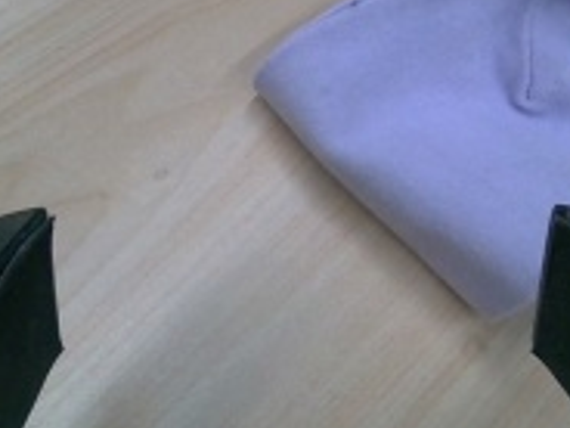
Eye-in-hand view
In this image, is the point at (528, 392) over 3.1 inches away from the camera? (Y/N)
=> Y.
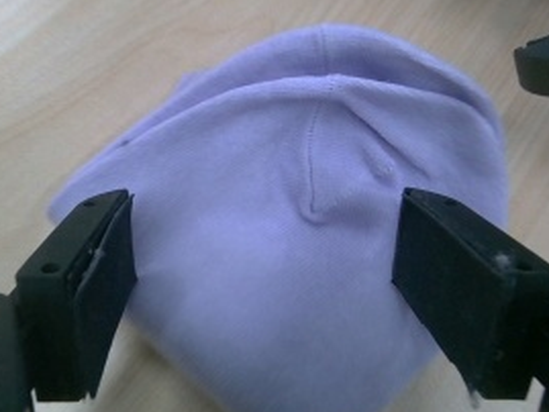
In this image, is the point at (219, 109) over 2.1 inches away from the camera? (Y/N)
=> Y.
